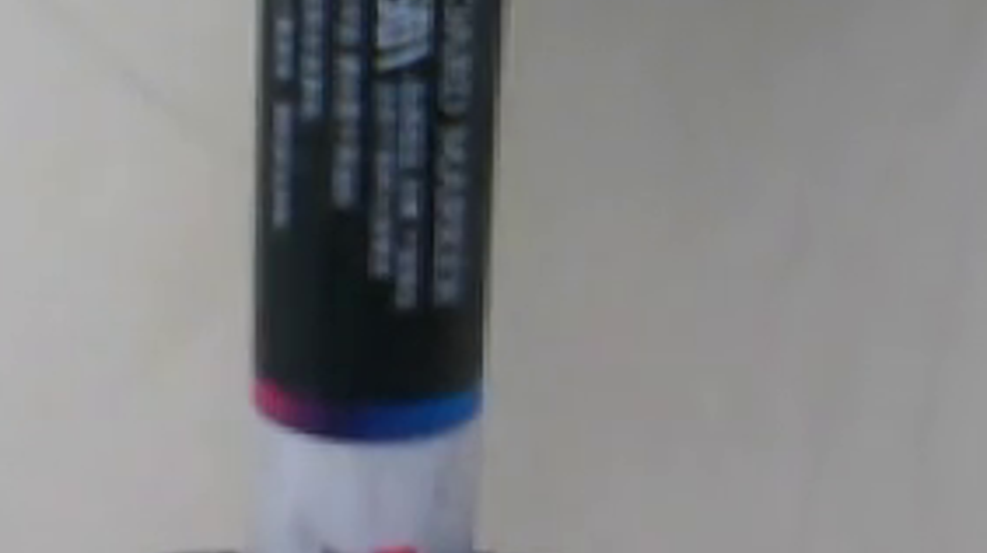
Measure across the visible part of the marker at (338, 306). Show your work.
True size ≈ 1.3 cm
Edges: (257, 305), (485, 309)
Apparent size = √((485 − 257)² + (309 − 305)²) = 228 px
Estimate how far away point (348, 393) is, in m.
0.095
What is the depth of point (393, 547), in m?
0.097
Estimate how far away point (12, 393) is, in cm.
16.8
